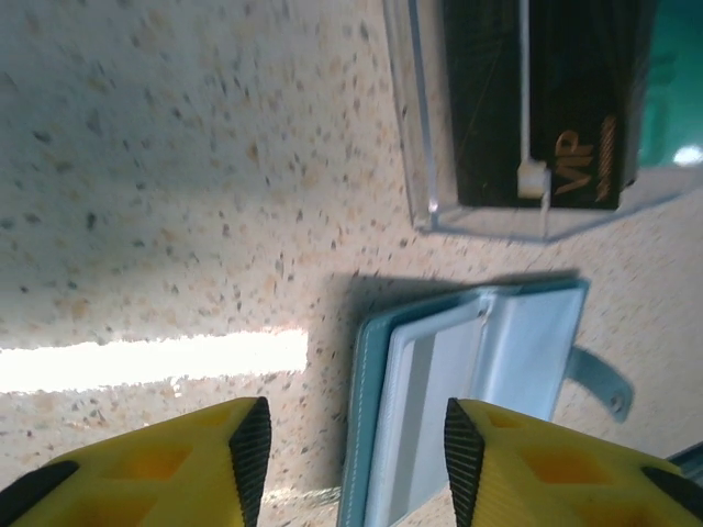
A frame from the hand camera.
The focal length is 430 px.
(1) Calculate the distance from point (588, 158) to point (21, 91). Measure in inches. A rough figure will do.
Solution: 6 inches.
(2) Depth comparison between point (564, 275) and point (64, 284): which is farther?
Solution: Point (564, 275).
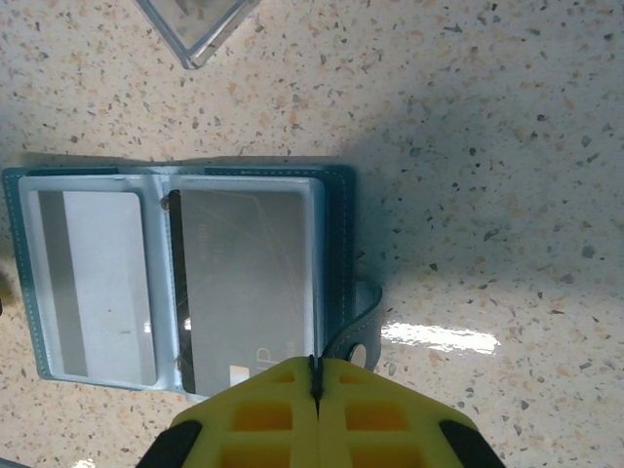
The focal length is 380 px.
(3) Calculate the distance from point (130, 433) to point (31, 176). Measure in inches. A rough figure will do.
Solution: 5 inches.
(4) Depth comparison between point (171, 343) and point (130, 433): which is farther?
Solution: Point (130, 433).
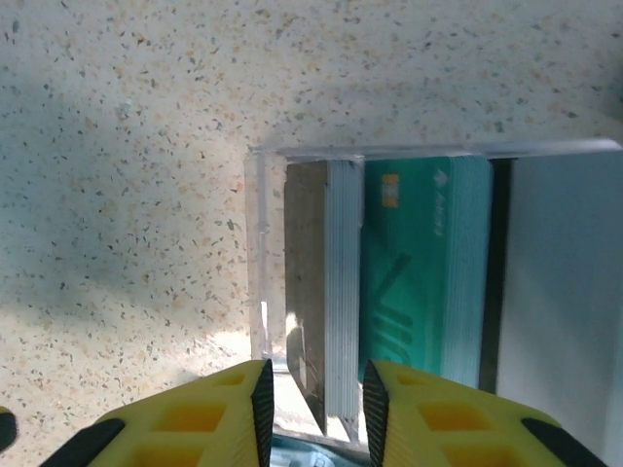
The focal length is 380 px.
(5) Calculate the distance from point (394, 162) to point (67, 409). Measure in inches. A rough figure will do.
Solution: 9 inches.
(6) Depth comparison between point (394, 162) and point (77, 150): which is farther?
Solution: Point (77, 150).
